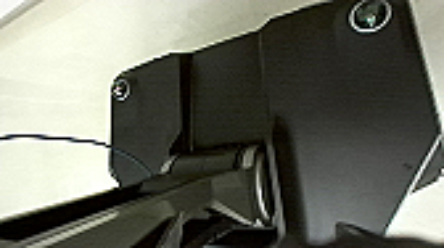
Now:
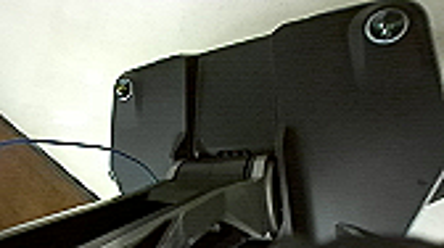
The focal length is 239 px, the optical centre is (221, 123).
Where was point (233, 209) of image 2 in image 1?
[220, 196]
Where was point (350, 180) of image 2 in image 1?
[339, 167]
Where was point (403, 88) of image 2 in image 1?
[387, 74]
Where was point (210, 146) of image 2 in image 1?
[204, 141]
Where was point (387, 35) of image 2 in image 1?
[370, 24]
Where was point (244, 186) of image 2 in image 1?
[233, 173]
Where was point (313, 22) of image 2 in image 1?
[299, 15]
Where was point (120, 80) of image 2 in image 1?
[117, 80]
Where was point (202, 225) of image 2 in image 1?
[188, 210]
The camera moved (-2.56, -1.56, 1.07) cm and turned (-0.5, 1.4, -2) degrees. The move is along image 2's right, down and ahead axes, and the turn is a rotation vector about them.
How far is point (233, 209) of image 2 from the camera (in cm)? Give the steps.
Same point in image 1: (220, 196)
Lens distortion: small
Without the rotation = (220, 196) rotated by (0.5, -1.4, 2) degrees = (212, 194)
Disparity in x = 212 - 233 = -21 px
Pixels from centre = 212 - 221 = -9 px
Depth = (focal length * move right - pixels from centre * move ahead) / disparity = (239 * (-2.56) - (-9) * 1.07) / (-21) = (-611.84 - (-9.63)) / (-21) = -602.21 / (-21) = 28.7 cm
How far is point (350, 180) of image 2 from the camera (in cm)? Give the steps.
Same point in image 1: (339, 167)
Lens distortion: small
Without the rotation = (339, 167) rotated by (0.5, -1.4, 2) degrees = (330, 168)
Disparity in x = 330 - 350 = -20 px
Pixels from centre = 330 - 221 = 109 px
Depth = (focal length * move right - pixels from centre * move ahead) / disparity = (239 * (-2.56) - 109 * 1.07) / (-20) = (-611.84 - 116.63) / (-20) = -728.47 / (-20) = 36.4 cm
